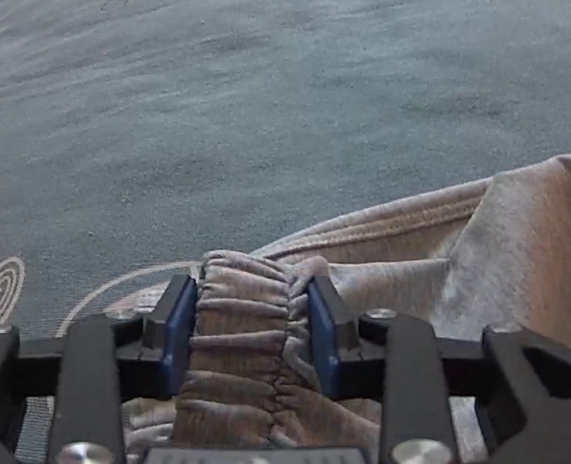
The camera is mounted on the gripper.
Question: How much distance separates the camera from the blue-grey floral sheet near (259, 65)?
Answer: The camera is 36.6 cm from the blue-grey floral sheet near (259, 65).

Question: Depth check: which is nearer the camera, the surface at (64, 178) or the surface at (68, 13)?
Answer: It's the surface at (64, 178).

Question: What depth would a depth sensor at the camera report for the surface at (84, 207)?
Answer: The depth is 30.2 cm.

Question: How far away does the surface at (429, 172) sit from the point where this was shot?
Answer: The surface at (429, 172) sits about 26.2 cm away.

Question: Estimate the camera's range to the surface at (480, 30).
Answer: I'd say 33.5 cm.

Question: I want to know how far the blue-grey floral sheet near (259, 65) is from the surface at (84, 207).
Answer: They're about 15.0 cm apart.

